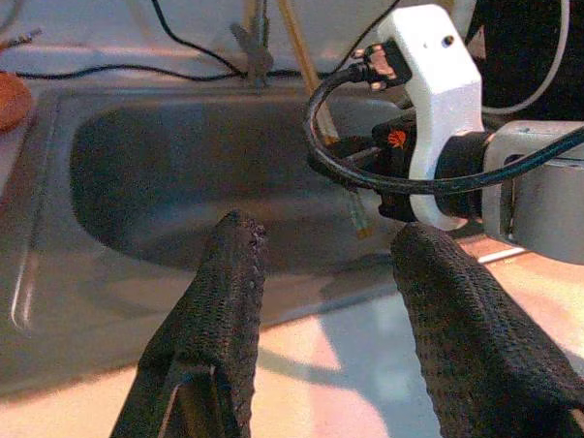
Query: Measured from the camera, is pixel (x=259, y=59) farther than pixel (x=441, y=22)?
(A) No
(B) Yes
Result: B
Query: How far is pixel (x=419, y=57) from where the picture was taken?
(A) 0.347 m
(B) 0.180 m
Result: B
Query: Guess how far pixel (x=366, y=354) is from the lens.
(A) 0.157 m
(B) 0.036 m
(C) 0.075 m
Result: A
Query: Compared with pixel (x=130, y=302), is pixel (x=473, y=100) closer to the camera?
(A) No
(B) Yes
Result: A
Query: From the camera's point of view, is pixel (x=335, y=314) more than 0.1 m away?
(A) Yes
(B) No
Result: A
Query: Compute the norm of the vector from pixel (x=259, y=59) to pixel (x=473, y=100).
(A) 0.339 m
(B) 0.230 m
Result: A
